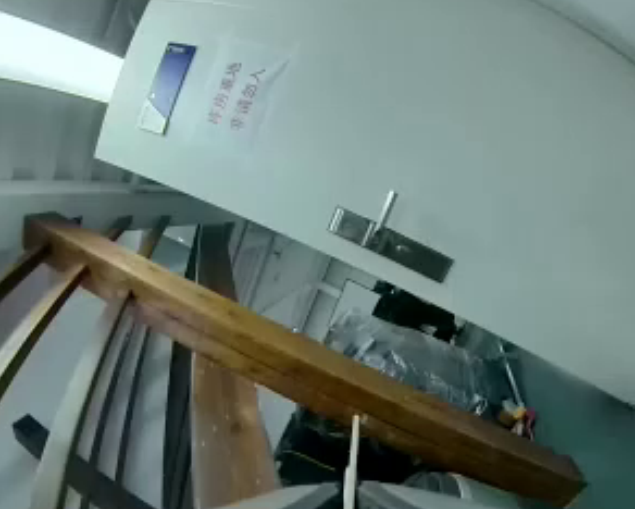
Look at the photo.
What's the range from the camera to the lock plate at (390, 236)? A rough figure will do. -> 88 cm
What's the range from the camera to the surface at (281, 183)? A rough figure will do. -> 94 cm
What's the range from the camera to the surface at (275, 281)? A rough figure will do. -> 511 cm
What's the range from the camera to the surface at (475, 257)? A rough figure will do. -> 83 cm
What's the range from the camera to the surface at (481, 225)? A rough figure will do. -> 82 cm
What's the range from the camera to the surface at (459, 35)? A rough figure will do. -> 79 cm
